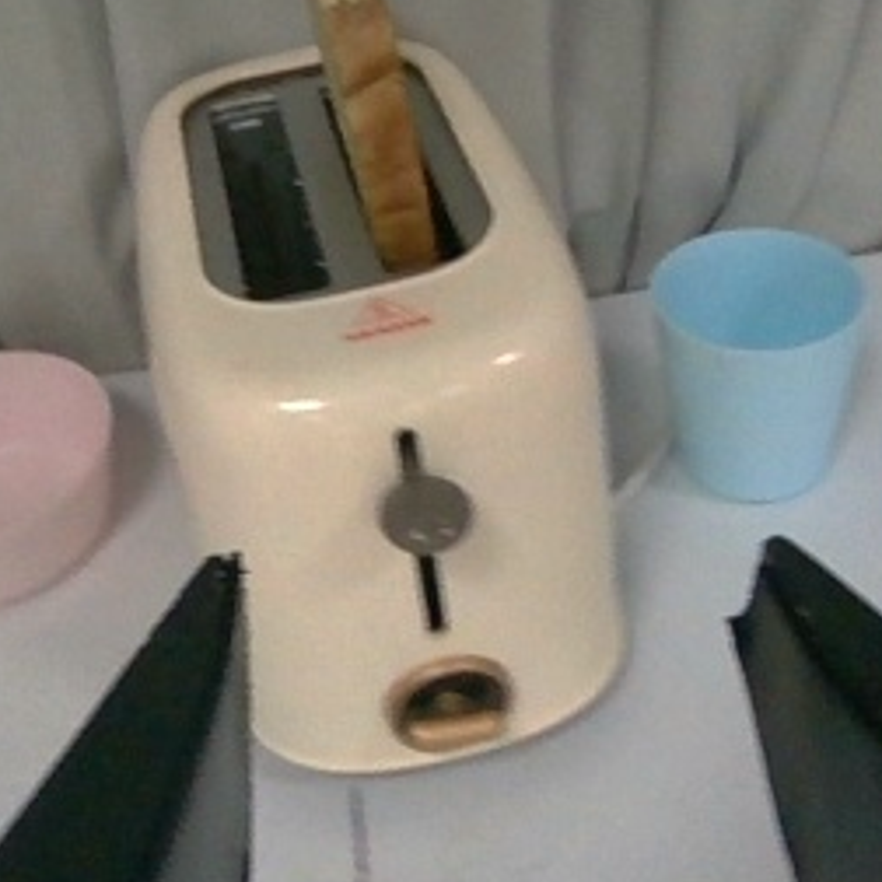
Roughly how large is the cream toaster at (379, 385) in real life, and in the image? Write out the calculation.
True size: about 25.0 cm
Endpoints: (302, 53), (464, 752)
Size in the image = sqrt((464 - 302)^2 + (752 - 53)^2) = 718 px
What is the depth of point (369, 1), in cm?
42.1
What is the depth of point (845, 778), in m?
0.09
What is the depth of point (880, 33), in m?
0.53
